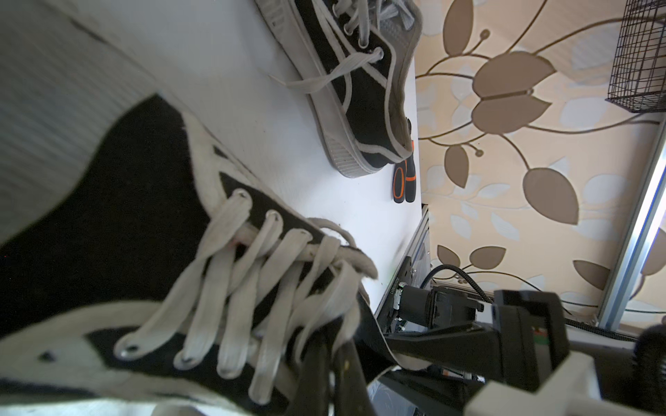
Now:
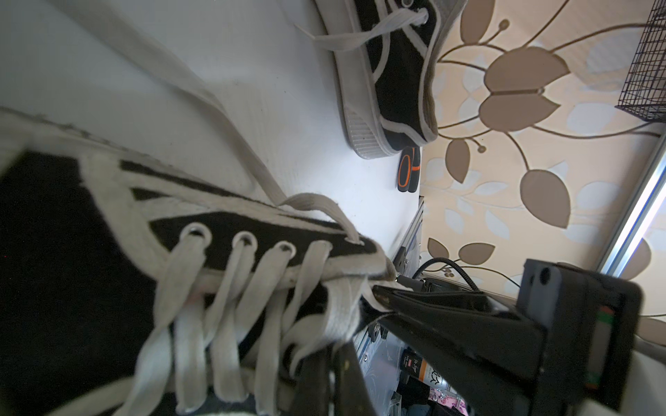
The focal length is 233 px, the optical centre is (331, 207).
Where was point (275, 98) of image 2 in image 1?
[255, 139]
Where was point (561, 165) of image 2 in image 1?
[562, 162]
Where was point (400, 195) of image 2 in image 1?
[398, 206]
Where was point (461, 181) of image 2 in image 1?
[463, 186]
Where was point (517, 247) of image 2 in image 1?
[528, 248]
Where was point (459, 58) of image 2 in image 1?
[446, 69]
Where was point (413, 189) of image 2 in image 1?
[411, 199]
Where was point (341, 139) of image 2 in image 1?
[326, 163]
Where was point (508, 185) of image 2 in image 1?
[510, 186]
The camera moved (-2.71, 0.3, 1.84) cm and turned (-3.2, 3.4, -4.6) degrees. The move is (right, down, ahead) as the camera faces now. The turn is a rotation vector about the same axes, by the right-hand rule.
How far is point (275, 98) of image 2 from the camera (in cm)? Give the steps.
Match in image 1: (255, 139)
Lens distortion: small
Corrected for the turn = (255, 139) rotated by (3.2, -3.4, 4.6) degrees = (244, 116)
Shift in x = 244 - 275 = -31 px
Pixels from centre = 244 - 331 = -87 px
Depth = (focal length × move right - pixels from centre × move ahead) / shift = (233 × (-2.71) - (-87) × 1.84) / (-31) = (-631.43 - (-160.08)) / (-31) = -471.35 / (-31) = 15.2 cm
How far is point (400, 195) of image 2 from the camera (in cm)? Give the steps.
Match in image 1: (398, 206)
Lens distortion: small
Corrected for the turn = (398, 206) rotated by (3.2, -3.4, 4.6) degrees = (384, 198)
Shift in x = 384 - 400 = -16 px
Pixels from centre = 384 - 331 = 53 px
Depth = (focal length × move right - pixels from centre × move ahead) / shift = (233 × (-2.71) - 53 × 1.84) / (-16) = (-631.43 - 97.52) / (-16) = -728.95 / (-16) = 45.6 cm
